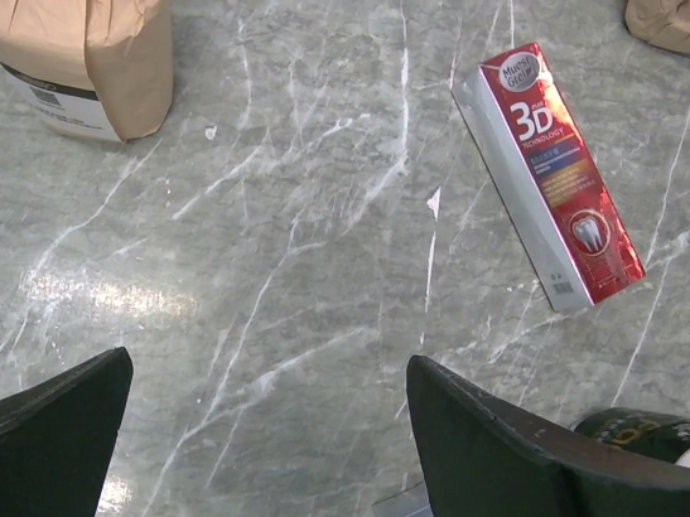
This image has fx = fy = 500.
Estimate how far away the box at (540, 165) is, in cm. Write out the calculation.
Real size ≈ 19.2 cm
Opposite edges: (491, 59), (603, 298)
Apparent size = √((603 - 491)² + (298 - 59)²) = 264 px
Depth = focal length · real size / apparent size = 500 · 19.2 / 264 = 36.4 cm
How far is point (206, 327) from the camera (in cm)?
34.0
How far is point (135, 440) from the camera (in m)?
0.325
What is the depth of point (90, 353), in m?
0.325
